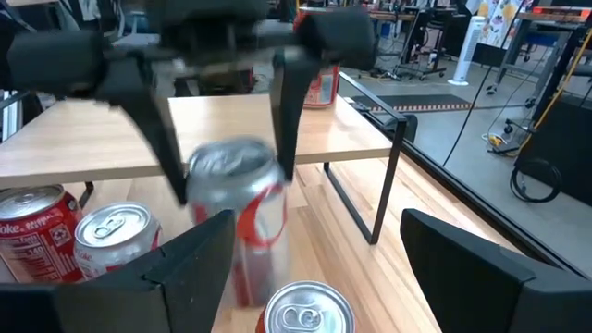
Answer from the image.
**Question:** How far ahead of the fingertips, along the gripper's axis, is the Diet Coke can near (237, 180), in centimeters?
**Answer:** Around 6.6cm

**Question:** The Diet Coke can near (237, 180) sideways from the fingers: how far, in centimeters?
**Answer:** 4.4cm left

